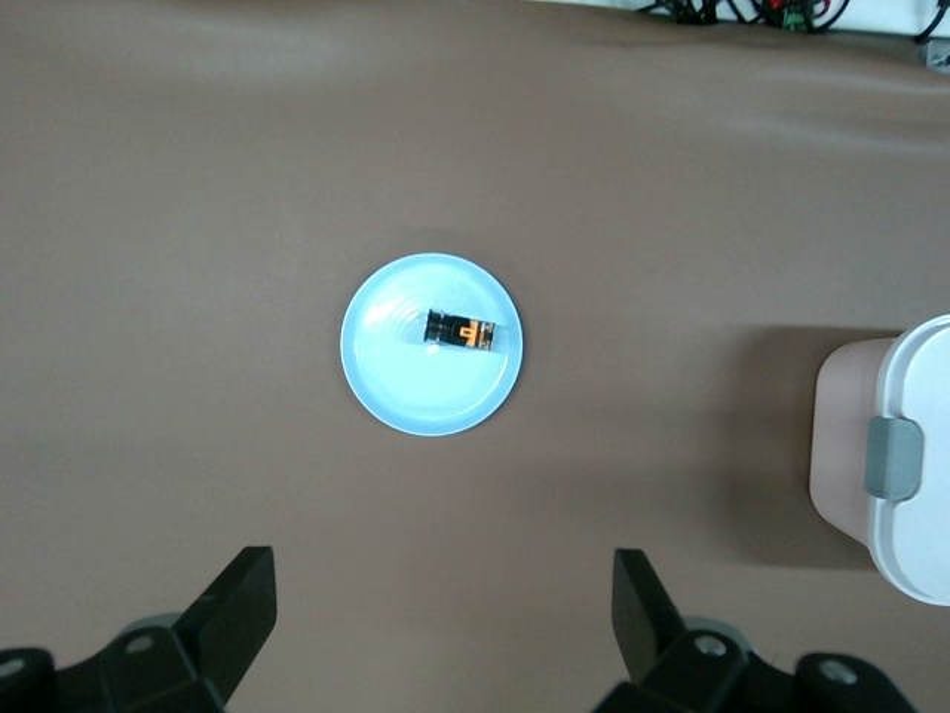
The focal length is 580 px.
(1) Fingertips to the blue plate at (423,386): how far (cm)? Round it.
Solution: 44 cm
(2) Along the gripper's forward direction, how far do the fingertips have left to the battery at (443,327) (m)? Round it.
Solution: 0.41 m
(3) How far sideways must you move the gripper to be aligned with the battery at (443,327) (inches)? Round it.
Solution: Left 1 in
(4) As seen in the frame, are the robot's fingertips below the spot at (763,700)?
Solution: No
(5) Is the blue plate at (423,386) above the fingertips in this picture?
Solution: Yes
